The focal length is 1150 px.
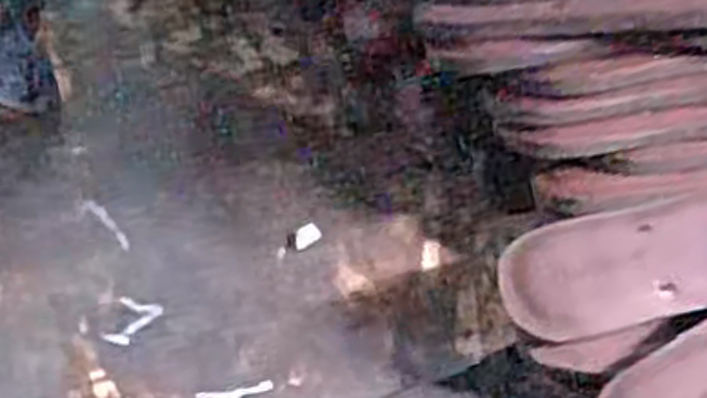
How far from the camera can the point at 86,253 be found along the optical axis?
0.73 metres

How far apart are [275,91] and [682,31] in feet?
0.95

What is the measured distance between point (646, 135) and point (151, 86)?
353 mm

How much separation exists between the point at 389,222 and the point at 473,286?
7.3 centimetres

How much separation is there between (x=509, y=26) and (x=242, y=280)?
22.5 centimetres

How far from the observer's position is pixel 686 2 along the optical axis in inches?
25.97

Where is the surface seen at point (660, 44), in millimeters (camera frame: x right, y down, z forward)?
(178, -90, 664)

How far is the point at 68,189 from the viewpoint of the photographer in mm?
763

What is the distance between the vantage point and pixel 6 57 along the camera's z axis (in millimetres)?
789

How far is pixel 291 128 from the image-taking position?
796 millimetres

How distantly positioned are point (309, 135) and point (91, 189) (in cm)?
15.1

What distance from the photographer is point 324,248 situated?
729 millimetres

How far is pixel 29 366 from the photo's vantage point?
684 millimetres

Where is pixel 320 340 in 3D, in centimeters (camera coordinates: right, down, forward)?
(-2.0, 8.5, 68.6)

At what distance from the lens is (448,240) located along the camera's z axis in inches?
28.56

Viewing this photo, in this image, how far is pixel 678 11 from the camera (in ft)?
2.17

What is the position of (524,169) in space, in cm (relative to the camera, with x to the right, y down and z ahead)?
(10.3, -1.7, 68.7)

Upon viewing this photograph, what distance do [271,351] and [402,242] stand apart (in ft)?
0.37
